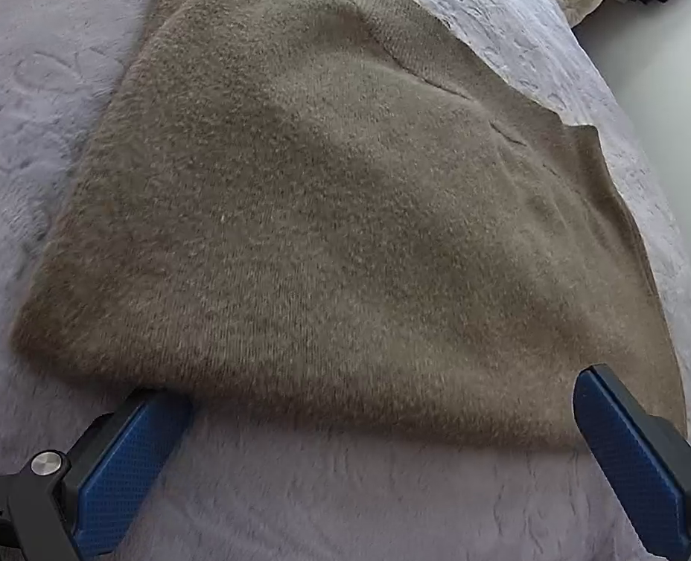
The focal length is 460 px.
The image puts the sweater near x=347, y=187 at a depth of 6.1in.
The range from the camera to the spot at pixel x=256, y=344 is 4.5in.
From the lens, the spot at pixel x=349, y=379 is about 5.0in away.
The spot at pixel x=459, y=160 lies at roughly 8.2in from the camera.
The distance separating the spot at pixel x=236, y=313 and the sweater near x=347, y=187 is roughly 2.5in.
